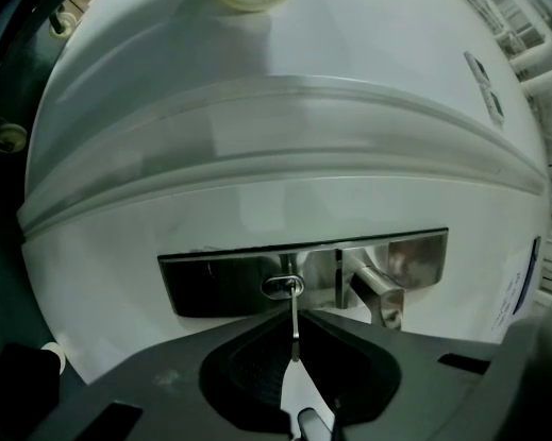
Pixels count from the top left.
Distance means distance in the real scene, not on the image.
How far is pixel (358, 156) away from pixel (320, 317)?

5.5 inches

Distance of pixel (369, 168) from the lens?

5.2 inches

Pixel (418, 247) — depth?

4.9 inches

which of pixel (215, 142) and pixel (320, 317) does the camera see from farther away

pixel (215, 142)

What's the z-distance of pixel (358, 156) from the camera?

5.3 inches

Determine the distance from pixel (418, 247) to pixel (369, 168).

3.7 inches

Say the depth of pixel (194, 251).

5.4 inches

